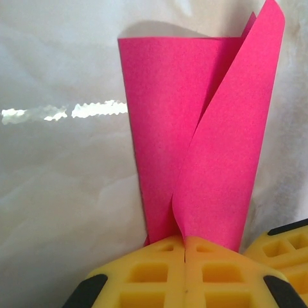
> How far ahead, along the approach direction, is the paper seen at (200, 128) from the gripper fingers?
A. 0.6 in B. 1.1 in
A. 0.6 in
